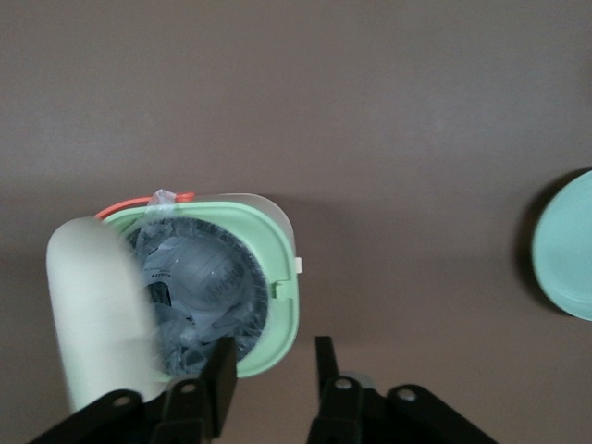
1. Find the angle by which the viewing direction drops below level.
about 81 deg
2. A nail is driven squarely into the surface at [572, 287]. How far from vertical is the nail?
about 3 deg
